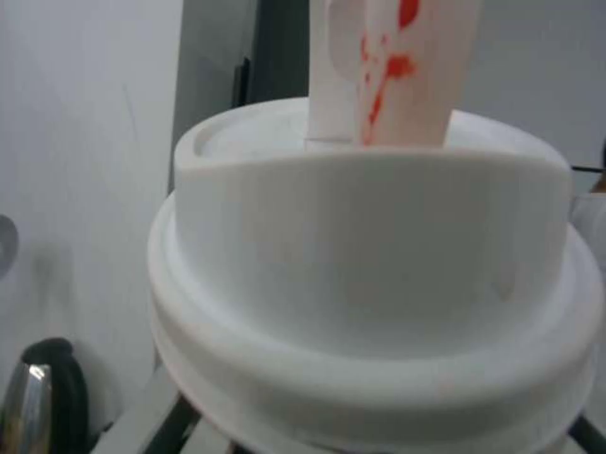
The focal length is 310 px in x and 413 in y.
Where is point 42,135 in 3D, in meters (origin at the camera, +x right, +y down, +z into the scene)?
(-0.684, -0.180, 0.804)

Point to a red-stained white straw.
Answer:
(395,69)

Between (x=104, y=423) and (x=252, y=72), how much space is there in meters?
0.76

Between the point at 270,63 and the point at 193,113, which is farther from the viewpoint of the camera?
the point at 193,113

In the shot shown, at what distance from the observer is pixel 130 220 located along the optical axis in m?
0.73

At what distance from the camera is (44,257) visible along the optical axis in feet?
2.75

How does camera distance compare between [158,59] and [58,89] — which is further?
[58,89]

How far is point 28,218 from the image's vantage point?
0.85 m

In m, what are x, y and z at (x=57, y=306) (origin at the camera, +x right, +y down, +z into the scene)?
(-0.667, 0.163, 0.832)

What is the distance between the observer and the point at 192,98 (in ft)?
2.36

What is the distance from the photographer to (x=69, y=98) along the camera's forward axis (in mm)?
765

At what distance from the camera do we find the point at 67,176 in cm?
78.9

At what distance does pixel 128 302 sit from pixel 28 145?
445 mm

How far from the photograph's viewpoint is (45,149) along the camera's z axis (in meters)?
0.81

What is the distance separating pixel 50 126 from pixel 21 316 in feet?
1.42

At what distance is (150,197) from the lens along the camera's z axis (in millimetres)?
704

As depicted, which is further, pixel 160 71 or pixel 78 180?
pixel 78 180

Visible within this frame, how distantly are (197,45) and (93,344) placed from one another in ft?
2.06
